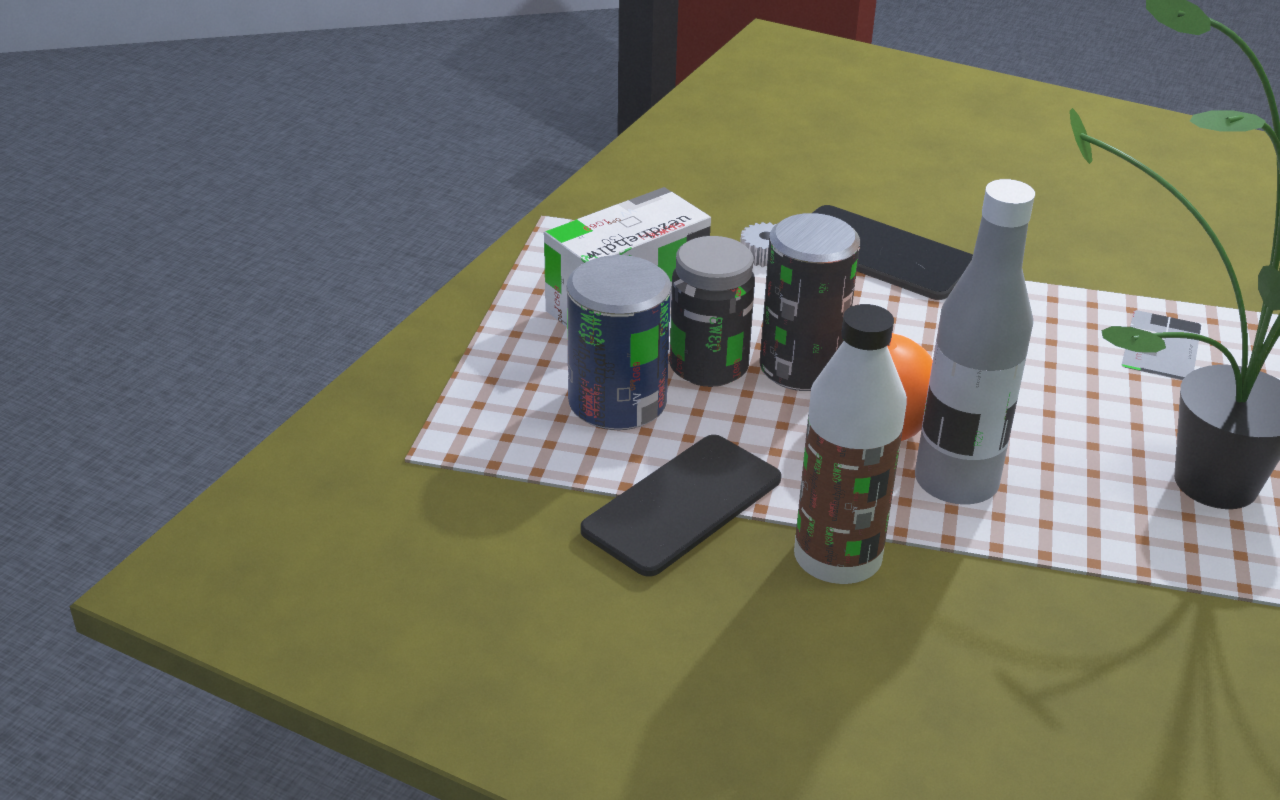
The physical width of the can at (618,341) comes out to 0.072 m.
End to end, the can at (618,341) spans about 0.126 m.
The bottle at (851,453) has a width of 0.058 m.
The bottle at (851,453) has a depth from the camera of 0.934 m.
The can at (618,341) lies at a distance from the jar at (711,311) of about 0.087 m.
